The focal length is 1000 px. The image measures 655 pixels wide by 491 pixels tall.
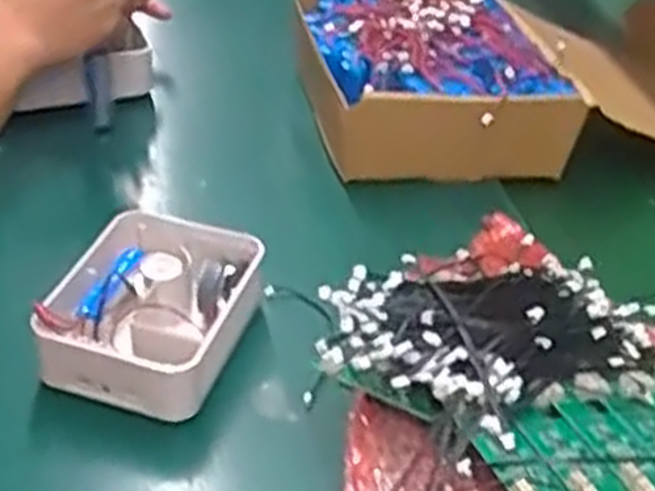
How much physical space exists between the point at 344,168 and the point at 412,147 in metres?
0.05

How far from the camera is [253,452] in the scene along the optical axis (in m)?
0.53

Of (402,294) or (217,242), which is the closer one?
(402,294)

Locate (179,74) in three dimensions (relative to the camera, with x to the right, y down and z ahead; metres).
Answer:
(-0.147, -0.170, 0.979)

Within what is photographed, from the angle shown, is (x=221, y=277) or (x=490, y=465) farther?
(x=221, y=277)

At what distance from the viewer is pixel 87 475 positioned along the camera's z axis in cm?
51.5

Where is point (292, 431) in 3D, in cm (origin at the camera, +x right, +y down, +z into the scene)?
(-2.0, 10.0, 54.1)

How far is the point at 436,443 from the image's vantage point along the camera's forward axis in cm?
42.5

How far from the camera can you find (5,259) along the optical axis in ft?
2.04

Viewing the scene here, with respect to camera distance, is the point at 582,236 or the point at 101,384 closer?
the point at 101,384

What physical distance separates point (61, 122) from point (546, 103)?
361 millimetres

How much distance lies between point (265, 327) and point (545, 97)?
0.866 ft

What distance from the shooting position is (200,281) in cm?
57.6

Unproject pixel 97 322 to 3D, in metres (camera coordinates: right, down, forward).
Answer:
(-0.129, 0.043, 0.553)

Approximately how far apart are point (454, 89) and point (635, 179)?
0.506ft

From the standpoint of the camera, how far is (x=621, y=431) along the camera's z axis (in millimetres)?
440

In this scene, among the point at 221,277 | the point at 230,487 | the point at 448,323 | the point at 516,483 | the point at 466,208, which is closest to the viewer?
the point at 516,483

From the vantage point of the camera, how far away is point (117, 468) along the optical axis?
522 millimetres

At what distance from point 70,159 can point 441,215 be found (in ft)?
0.91

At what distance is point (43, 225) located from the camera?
0.65 m

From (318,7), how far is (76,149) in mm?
228

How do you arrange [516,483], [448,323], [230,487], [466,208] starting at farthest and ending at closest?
[466,208]
[230,487]
[448,323]
[516,483]

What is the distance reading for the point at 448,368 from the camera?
17.18 inches
